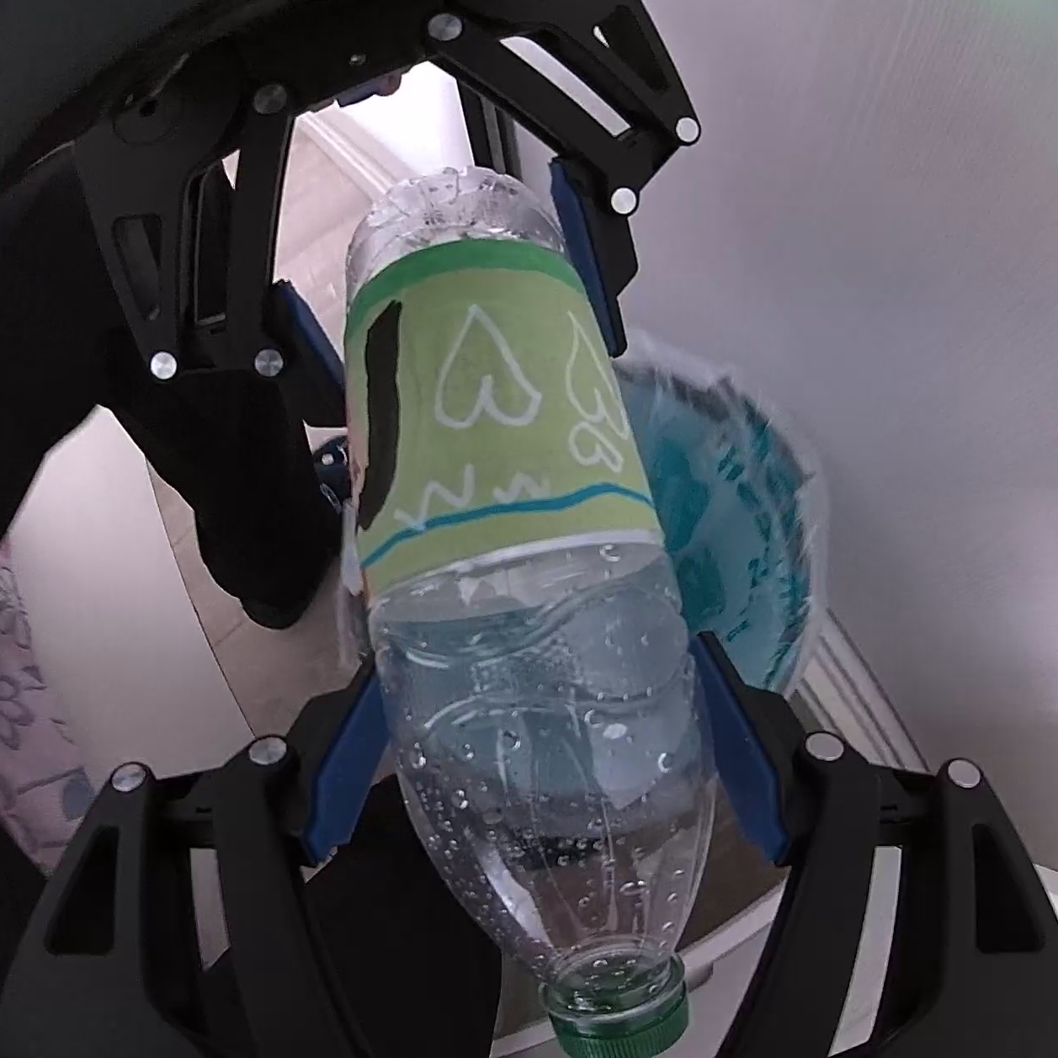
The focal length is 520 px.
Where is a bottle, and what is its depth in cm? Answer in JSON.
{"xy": [522, 596], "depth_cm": 8.4}
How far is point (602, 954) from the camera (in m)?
0.07
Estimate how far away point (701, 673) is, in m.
0.10
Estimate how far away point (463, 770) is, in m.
0.08
